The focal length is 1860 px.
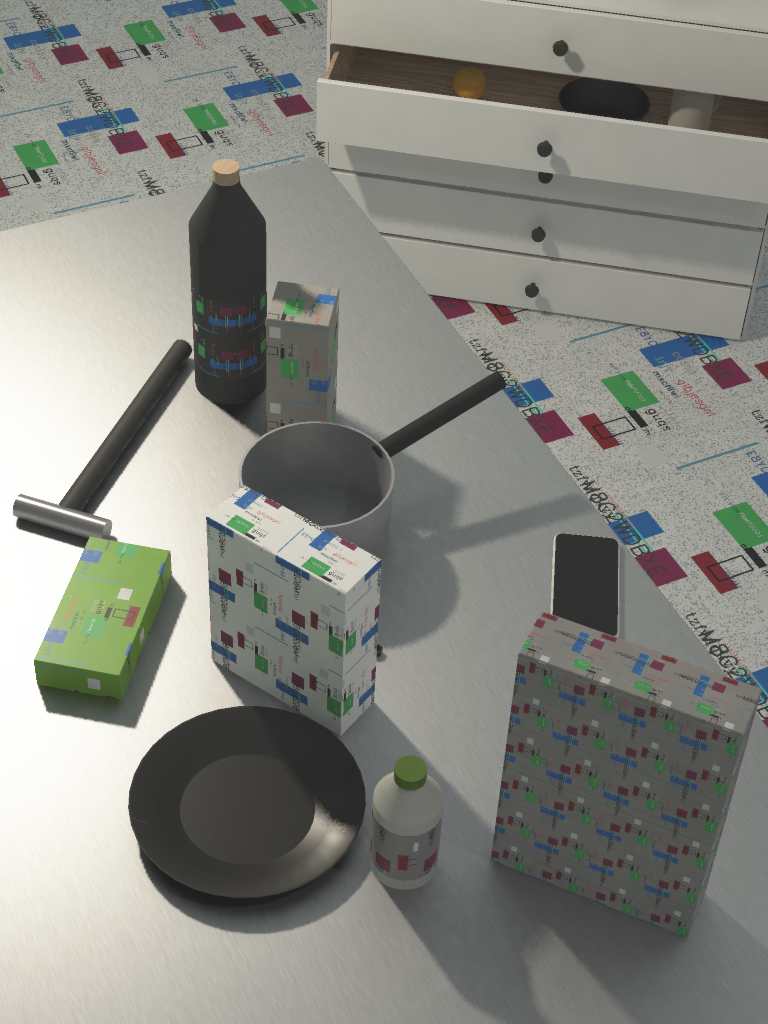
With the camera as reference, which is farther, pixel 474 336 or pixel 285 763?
pixel 474 336

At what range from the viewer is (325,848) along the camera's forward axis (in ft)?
5.80

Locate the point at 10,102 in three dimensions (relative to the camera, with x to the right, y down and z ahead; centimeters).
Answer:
(-83.6, -91.6, 415.7)

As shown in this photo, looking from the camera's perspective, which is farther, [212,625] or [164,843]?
[212,625]

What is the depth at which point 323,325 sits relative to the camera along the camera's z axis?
2057mm

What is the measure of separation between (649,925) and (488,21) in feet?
6.48

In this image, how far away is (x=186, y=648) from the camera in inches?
77.19

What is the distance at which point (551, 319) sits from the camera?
12.053 ft

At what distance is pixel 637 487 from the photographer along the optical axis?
131.36 inches

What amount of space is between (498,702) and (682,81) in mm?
1704

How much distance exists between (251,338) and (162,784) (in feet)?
1.96

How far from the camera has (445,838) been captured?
179.9 cm

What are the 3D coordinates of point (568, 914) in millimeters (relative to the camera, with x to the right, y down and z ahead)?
(173, 378, 1743)

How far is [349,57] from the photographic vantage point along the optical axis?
3521 millimetres

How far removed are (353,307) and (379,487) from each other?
379 millimetres

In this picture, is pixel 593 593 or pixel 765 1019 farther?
pixel 593 593

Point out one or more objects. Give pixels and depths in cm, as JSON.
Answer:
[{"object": "box", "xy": [103, 618], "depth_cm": 193.5}, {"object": "bottle", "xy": [228, 290], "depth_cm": 212.1}]

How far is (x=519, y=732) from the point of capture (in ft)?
5.38
